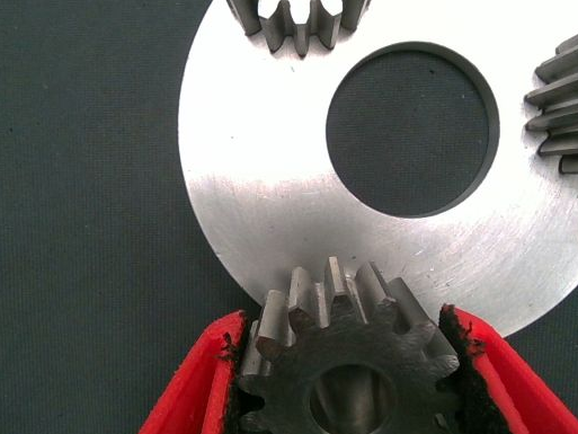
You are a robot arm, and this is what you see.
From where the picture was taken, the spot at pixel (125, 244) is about 13.7 centimetres away.
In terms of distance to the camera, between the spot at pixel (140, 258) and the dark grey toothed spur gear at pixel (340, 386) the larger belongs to the spot at pixel (140, 258).
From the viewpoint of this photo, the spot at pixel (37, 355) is 14.1 centimetres away.
